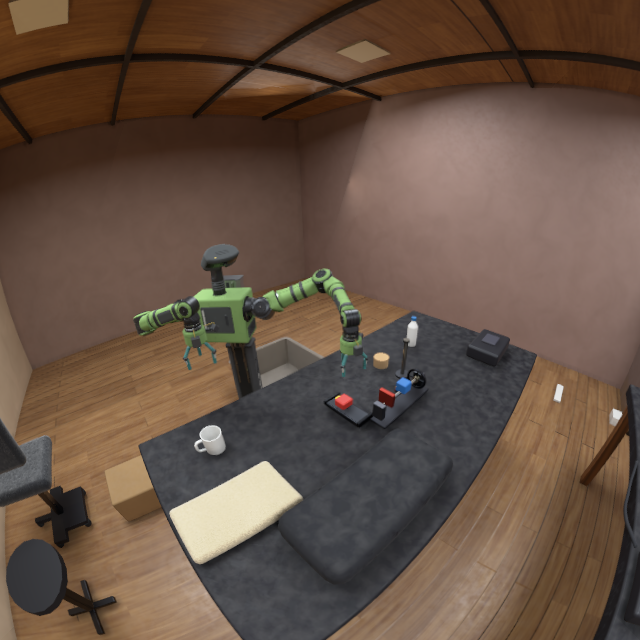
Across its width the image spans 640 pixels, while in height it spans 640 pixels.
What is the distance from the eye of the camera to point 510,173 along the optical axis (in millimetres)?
2390

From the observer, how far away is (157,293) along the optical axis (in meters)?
3.882

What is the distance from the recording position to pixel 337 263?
194.42 inches

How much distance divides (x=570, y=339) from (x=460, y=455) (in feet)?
8.952

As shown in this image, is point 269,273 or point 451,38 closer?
point 451,38

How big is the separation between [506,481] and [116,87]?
4.779 metres

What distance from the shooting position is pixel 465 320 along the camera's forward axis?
343.6cm

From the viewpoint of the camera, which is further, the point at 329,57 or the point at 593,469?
the point at 329,57

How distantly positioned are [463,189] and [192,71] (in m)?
3.252

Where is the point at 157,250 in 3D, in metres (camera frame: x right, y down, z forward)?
(-2.373, -1.015, 3.692)

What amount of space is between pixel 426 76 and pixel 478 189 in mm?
1460

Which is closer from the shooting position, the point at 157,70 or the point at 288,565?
the point at 288,565

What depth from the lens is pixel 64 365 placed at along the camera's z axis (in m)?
2.851

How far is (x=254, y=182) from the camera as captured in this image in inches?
172.43

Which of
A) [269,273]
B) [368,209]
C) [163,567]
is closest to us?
[163,567]

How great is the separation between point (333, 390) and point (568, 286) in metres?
2.844

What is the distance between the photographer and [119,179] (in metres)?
2.962

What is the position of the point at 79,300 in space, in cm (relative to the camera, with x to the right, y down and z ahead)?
(-335.6, -27.2, 306.2)

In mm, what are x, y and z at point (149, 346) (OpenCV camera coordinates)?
(-2240, 348, 3344)

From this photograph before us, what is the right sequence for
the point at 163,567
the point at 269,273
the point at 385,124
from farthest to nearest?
the point at 269,273, the point at 385,124, the point at 163,567

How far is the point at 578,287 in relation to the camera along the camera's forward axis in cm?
218.8

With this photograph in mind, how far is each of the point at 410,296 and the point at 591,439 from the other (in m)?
2.993

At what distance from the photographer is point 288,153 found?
459.2 cm
